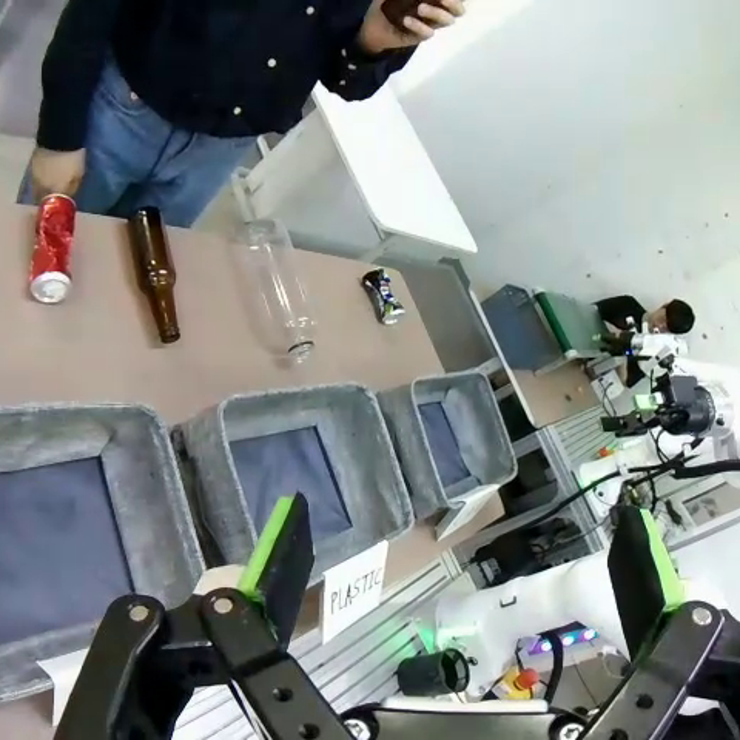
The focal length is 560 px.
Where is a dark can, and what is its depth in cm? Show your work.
Location: (383, 295)
Edges: (371, 272), (395, 323)
Size in pixels = √((395 − 371)² + (323 − 272)²) = 56 px
True size ≈ 11.6 cm
Distance from the camera = focal length × true size / size in pixels = 560 × 11.6 / 56 = 116.0 cm
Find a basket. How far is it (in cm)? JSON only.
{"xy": [492, 424], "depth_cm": 110.3}
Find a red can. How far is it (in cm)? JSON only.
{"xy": [51, 248], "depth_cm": 52.1}
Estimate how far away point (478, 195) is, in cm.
348.9
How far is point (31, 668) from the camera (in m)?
0.33
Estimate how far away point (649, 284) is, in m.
3.51
